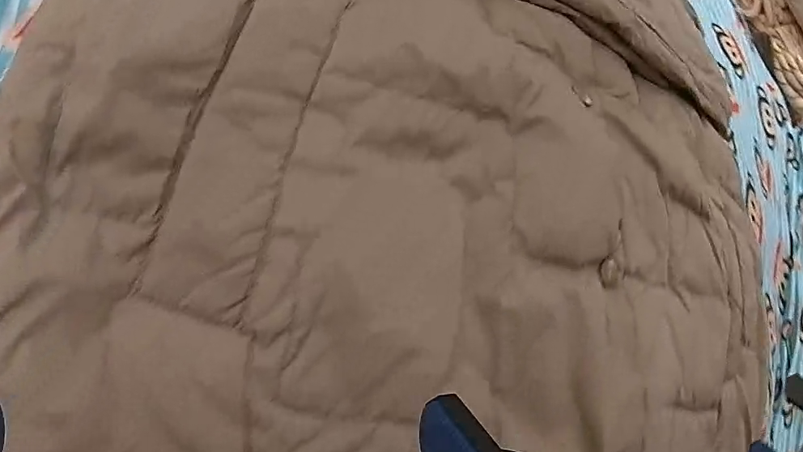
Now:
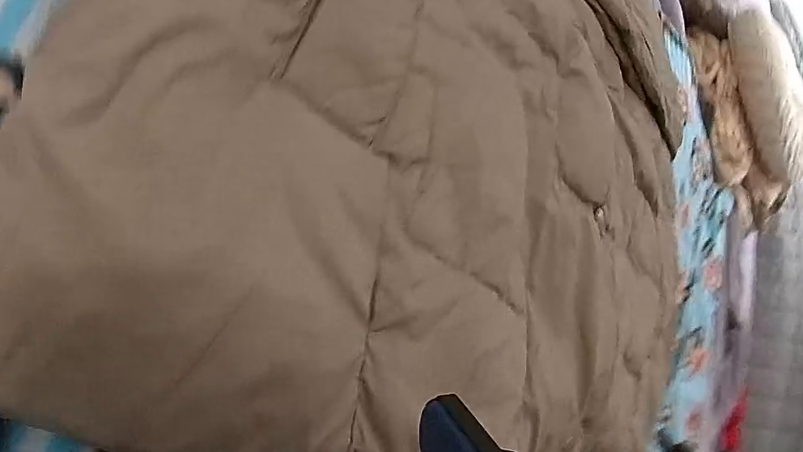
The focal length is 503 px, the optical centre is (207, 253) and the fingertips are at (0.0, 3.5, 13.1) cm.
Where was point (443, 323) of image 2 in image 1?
out of view
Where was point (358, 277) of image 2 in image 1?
out of view
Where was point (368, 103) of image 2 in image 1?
[224, 289]
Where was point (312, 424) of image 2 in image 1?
out of view
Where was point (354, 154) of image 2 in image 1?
[217, 341]
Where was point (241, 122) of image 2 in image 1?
[89, 351]
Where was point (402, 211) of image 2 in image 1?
[269, 384]
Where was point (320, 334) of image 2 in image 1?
out of view
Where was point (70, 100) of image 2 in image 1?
out of view
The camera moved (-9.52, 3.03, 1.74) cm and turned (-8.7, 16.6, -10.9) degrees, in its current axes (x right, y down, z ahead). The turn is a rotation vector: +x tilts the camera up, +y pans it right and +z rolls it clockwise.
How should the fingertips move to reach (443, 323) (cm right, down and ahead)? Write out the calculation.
In image 1: out of view, so can't triangulate
Depth: about 16.0 cm
Right of the camera: about 8.2 cm
Down from the camera: about 2.4 cm
From the fingertips = (right, down, depth) - fingertips = (8.2, 2.4, 16.0) - (0.0, 3.5, 13.1) = (8.2, -1.1, 2.9) cm
If I closed now, would that point be between the fingertips? no
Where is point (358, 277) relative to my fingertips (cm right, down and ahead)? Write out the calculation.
In image 1: out of view, so can't triangulate
Depth: about 14.2 cm
Right of the camera = (x - centre x) * depth / focal length = (358 - 207) * 14.2 / 503 = 4.3 cm
Down from the camera = (y - centre y) * depth / focal length = (277 - 253) * 14.2 / 503 = 0.7 cm
From the fingertips = (right, down, depth) - fingertips = (4.3, 0.7, 14.2) - (0.0, 3.5, 13.1) = (4.3, -2.8, 1.1) cm
If I closed now, would that point be between the fingertips? no
